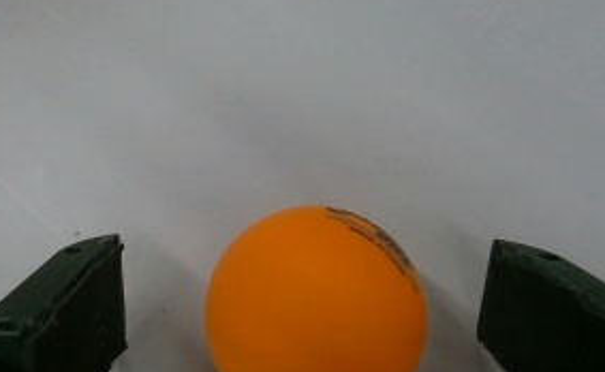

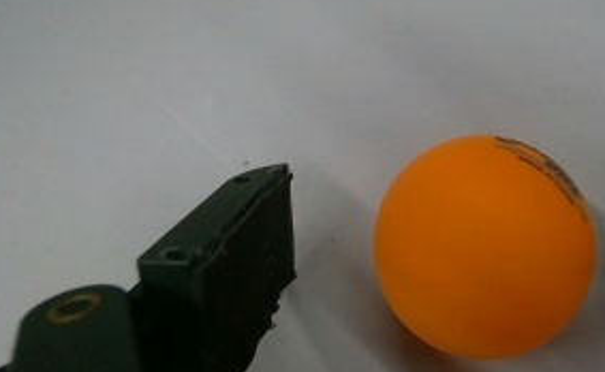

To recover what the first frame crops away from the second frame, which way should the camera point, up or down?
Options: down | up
down
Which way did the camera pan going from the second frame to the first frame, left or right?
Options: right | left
right
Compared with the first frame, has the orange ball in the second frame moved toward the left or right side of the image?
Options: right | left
right
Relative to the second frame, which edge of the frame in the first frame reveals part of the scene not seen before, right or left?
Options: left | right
right
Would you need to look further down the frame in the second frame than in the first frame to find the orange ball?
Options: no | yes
no
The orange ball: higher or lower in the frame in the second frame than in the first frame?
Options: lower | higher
higher
